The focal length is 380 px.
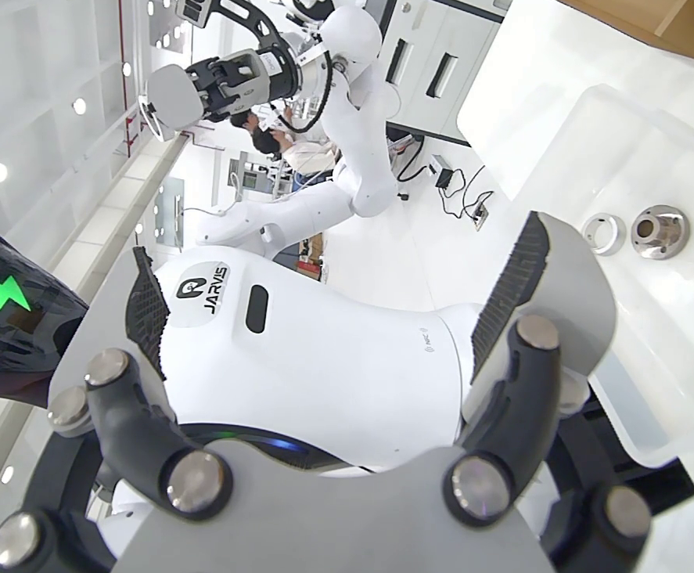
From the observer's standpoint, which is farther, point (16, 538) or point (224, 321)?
point (224, 321)

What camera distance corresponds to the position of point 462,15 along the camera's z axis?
2.836 ft

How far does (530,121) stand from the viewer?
22.94 inches

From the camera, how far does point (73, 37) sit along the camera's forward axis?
3.660m

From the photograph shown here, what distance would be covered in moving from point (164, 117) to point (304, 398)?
313mm

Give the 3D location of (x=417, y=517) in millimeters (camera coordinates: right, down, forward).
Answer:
(10, 34, 60)

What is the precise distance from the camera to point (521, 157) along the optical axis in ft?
1.979

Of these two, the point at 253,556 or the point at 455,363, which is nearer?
the point at 253,556

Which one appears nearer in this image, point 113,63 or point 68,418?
point 68,418

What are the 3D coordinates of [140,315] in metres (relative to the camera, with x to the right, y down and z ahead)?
(-0.055, 0.007, 0.099)

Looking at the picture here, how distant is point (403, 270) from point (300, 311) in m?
2.455

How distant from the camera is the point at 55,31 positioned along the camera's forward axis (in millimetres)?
3387

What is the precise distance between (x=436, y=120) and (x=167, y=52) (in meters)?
5.717

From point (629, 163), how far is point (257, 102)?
1.417ft

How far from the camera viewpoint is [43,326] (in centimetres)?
44.3

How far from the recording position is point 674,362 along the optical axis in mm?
351

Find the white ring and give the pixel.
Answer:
(601, 232)

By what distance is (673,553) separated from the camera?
2.227 feet
